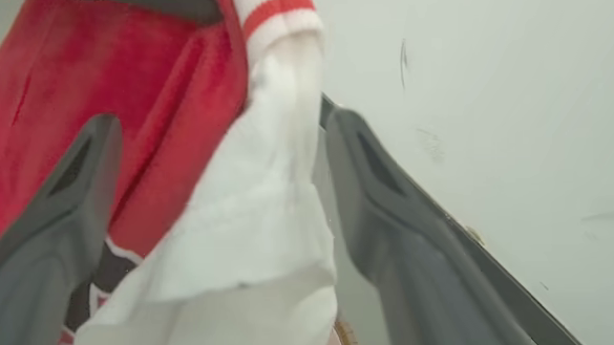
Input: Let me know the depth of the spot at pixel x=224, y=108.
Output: Approximately 107mm.
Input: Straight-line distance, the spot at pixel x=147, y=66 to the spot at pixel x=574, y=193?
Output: Approximately 533mm.
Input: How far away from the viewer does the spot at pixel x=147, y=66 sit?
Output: Approximately 119mm.
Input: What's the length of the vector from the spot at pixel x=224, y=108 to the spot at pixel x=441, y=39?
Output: Approximately 532mm.
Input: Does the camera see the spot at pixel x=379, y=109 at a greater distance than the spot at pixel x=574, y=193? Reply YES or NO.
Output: YES.
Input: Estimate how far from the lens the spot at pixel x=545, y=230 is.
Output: Approximately 599mm.
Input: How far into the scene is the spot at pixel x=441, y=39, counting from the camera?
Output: Approximately 595mm.
